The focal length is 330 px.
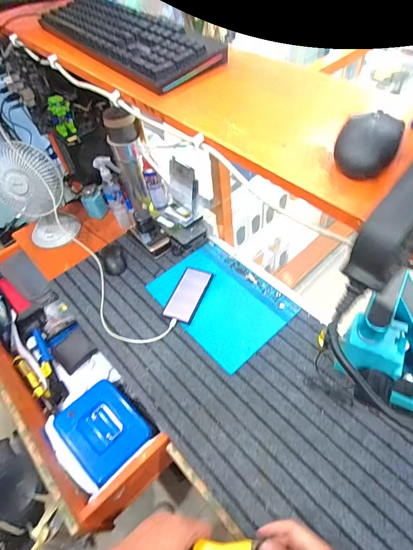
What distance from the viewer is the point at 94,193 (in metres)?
1.091

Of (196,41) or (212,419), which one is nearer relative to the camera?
(196,41)

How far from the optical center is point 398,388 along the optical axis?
0.560 m

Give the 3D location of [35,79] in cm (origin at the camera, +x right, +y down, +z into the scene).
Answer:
(-45.1, -51.6, 89.8)

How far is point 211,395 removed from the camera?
2.370 ft

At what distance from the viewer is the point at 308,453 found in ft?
2.063

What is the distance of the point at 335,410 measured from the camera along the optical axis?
671 mm

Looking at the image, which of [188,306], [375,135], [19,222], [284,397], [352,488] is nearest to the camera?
[375,135]

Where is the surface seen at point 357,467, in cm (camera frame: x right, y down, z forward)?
(29.0, 37.1, 60.4)

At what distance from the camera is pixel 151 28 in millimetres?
554

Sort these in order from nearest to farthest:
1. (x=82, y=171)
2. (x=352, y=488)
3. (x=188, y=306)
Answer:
(x=352, y=488)
(x=188, y=306)
(x=82, y=171)

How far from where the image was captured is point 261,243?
1.387 metres

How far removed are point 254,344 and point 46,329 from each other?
0.648 m

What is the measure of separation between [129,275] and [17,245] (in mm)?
469

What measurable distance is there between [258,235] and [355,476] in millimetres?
959

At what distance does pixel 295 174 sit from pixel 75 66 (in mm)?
482

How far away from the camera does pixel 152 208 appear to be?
3.535 feet

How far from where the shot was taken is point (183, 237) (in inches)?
38.72

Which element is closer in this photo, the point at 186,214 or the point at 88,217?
the point at 186,214

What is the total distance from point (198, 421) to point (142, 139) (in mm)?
765

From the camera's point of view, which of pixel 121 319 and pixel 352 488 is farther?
pixel 121 319

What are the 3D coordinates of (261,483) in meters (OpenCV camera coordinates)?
(0.106, 0.398, 0.606)

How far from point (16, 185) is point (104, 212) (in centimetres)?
28.1
